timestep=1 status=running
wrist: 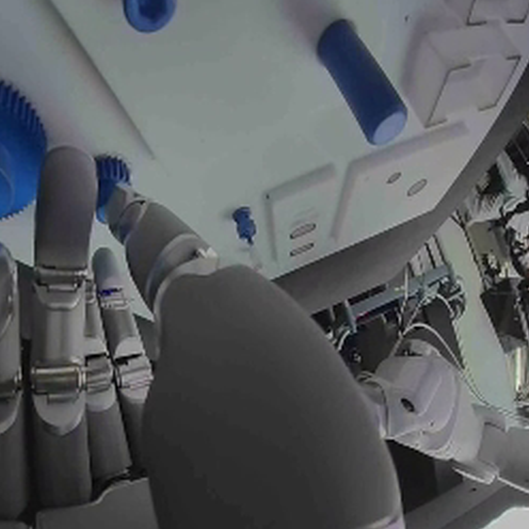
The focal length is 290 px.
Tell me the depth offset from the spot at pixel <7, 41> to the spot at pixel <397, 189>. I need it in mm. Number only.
197
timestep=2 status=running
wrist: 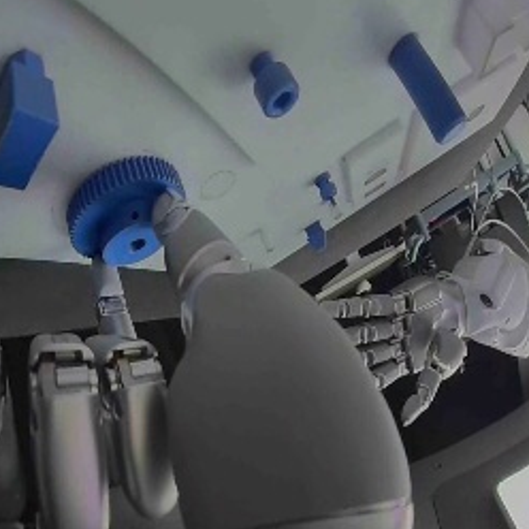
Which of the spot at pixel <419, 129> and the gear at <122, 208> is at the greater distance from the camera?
spot at pixel <419, 129>
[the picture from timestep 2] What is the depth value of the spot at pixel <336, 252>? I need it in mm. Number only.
594
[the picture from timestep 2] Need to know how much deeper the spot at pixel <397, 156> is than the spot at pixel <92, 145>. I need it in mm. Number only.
167
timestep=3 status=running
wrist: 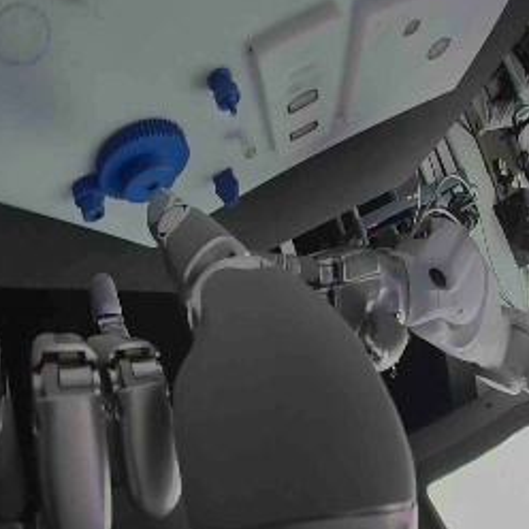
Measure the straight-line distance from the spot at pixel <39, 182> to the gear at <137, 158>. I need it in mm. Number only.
62
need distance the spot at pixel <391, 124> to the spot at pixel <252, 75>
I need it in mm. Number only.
237
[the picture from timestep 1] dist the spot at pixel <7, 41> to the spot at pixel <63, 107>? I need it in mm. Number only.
31
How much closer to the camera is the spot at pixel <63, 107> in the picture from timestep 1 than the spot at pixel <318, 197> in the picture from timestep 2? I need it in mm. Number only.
182
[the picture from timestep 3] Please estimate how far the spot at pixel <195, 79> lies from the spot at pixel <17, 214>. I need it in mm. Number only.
139
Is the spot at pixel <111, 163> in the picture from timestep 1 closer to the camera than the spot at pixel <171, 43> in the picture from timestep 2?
nope
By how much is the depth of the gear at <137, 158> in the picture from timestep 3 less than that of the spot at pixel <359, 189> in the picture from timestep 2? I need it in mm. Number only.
119
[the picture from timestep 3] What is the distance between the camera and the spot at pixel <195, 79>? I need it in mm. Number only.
141
